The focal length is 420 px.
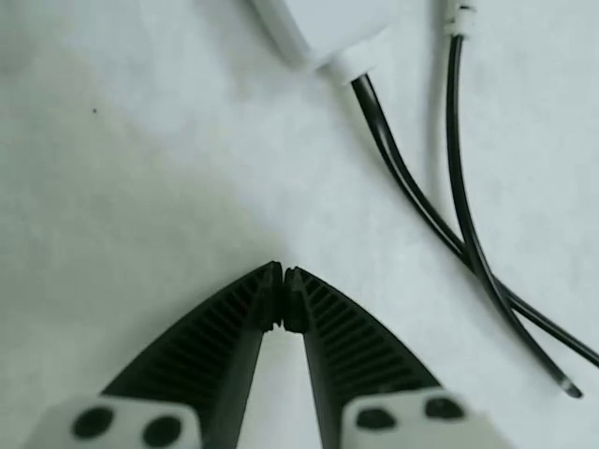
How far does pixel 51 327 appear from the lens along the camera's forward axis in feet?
0.412

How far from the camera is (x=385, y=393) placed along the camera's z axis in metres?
0.082

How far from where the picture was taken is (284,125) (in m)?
0.131

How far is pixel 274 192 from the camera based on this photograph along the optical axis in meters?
0.133

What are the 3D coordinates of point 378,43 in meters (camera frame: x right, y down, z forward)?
(0.023, -0.058, 0.135)

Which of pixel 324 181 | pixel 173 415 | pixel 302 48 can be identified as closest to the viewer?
pixel 173 415

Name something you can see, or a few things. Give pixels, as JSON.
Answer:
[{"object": "cables", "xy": [398, 164]}]

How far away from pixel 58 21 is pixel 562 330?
0.632ft

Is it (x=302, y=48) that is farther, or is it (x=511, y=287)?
(x=511, y=287)

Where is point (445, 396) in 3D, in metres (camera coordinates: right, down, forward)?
(0.025, 0.032, 0.078)

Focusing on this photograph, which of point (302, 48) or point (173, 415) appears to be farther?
point (302, 48)

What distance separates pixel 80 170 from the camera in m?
0.122

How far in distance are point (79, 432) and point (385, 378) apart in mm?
57

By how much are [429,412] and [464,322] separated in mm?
82

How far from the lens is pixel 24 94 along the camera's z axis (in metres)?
0.118

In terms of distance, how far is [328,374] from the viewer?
0.292 ft

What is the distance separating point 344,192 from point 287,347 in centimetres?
5.4

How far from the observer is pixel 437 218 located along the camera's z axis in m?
0.140
